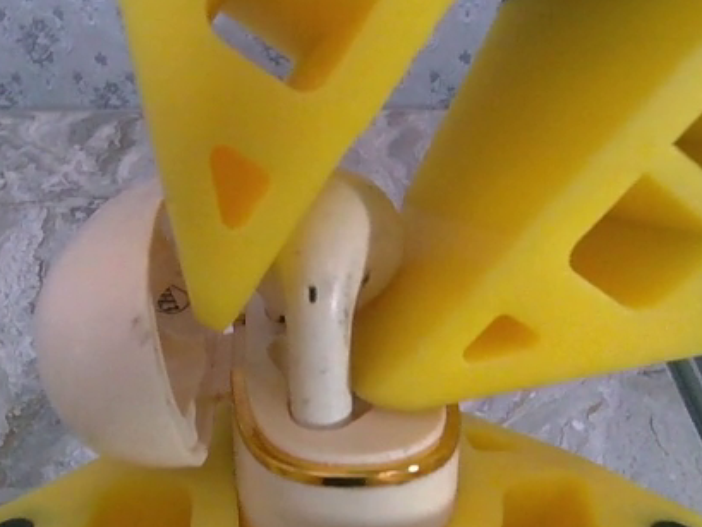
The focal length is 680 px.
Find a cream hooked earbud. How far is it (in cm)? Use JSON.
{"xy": [342, 254], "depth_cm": 5.9}
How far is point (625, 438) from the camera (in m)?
0.313
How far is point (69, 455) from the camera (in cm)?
30.9
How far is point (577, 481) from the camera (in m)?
0.070
